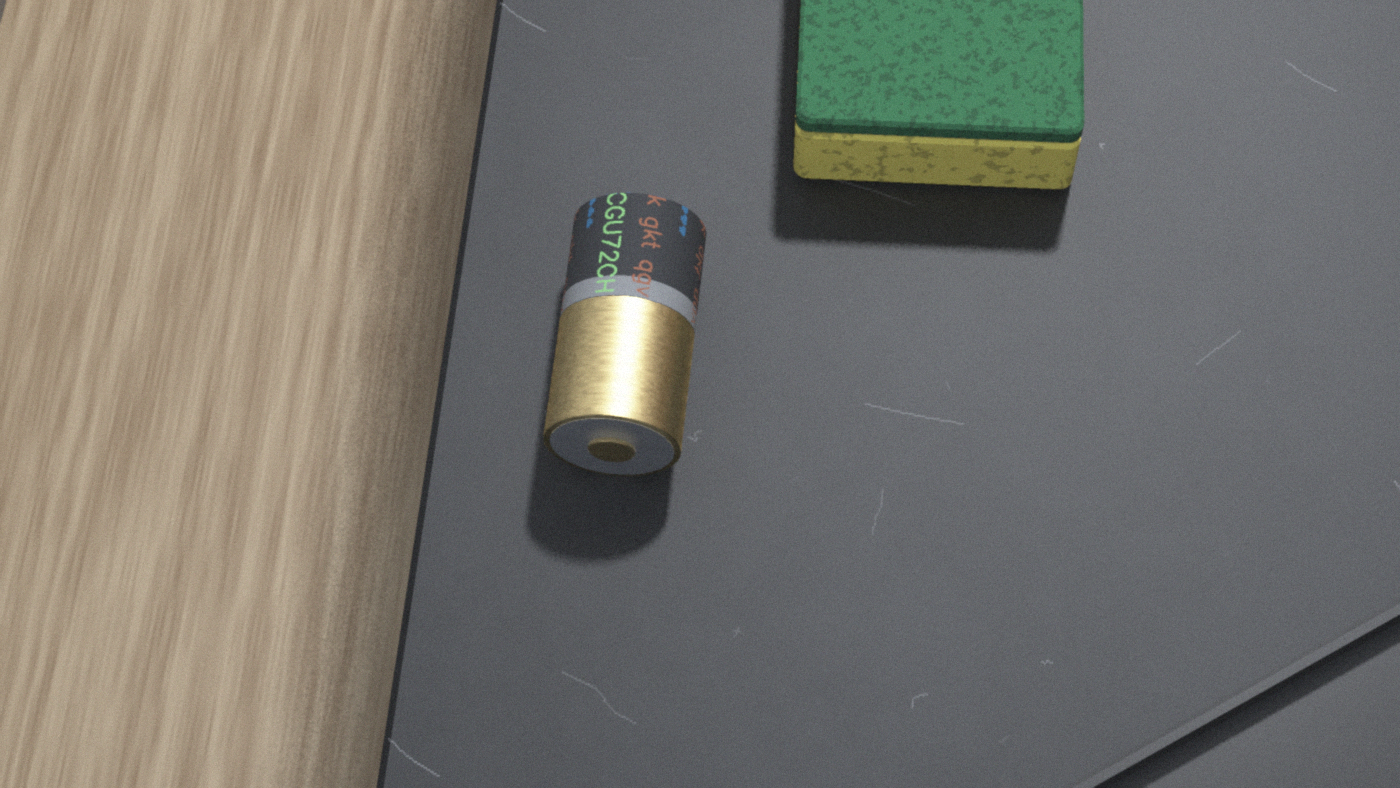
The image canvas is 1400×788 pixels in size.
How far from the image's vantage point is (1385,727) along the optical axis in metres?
0.65

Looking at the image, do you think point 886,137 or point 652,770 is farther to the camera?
point 886,137

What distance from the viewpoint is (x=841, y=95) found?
0.70m

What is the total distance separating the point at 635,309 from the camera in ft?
2.20

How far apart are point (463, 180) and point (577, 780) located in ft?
2.72

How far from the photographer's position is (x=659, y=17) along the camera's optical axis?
74.8 centimetres

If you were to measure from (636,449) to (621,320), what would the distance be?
3.1cm

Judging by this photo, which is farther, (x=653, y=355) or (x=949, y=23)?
(x=949, y=23)

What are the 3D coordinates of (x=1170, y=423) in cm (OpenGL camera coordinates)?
(11.5, -0.7, -69.3)

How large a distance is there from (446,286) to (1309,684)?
0.82 metres

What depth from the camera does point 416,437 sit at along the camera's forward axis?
138.4 cm

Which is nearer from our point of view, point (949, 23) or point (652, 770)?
point (652, 770)

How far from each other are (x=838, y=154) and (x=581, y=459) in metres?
0.10

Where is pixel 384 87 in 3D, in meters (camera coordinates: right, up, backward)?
(-0.165, 0.160, -1.476)

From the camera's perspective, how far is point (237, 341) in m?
1.41

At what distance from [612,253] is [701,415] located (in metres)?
0.05

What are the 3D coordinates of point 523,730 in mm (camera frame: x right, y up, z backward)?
(-41, -78, -658)

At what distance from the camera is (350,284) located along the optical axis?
56.02 inches

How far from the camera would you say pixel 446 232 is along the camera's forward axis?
1436 millimetres

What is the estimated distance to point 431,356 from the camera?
140.4cm

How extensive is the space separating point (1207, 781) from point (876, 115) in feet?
0.59
